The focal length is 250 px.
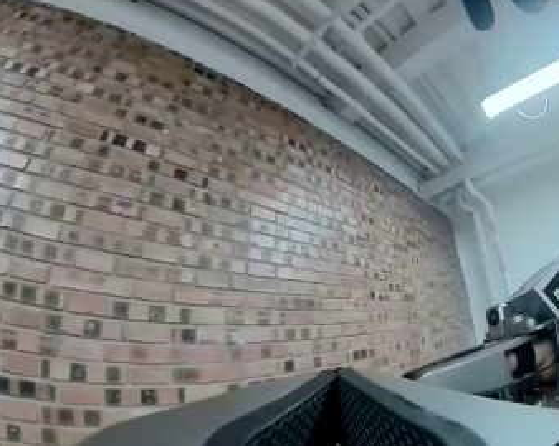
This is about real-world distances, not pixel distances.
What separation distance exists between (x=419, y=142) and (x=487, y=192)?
124.7 cm

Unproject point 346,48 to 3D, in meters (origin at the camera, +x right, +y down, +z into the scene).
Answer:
(0.379, -1.142, 1.406)

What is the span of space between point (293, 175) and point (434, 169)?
5.260ft

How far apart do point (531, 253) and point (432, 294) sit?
1.243 metres

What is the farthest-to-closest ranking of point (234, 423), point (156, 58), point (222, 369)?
point (156, 58) → point (222, 369) → point (234, 423)

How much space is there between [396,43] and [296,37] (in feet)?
2.648

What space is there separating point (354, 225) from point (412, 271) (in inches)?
25.87

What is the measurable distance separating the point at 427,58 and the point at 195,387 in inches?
79.81

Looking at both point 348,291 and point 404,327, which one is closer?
point 348,291

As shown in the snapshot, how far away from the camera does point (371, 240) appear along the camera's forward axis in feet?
4.758

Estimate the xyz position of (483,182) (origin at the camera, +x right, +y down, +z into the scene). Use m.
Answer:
(1.939, -0.435, 1.886)

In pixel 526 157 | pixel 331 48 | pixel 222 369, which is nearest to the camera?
pixel 222 369

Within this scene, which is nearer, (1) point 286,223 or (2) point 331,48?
(1) point 286,223

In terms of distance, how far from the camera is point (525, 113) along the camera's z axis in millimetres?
1469

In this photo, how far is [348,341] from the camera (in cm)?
106.3

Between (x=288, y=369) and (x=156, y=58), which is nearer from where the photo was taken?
(x=288, y=369)

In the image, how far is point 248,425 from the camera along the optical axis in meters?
0.062

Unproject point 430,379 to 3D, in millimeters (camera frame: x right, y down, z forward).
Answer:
(105, 115, 138)

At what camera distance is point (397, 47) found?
1.388m

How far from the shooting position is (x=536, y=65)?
116.6 cm

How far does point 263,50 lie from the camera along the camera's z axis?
1.463m

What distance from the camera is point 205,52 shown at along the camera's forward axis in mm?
1225

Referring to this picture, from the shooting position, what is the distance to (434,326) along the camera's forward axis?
1.538 meters
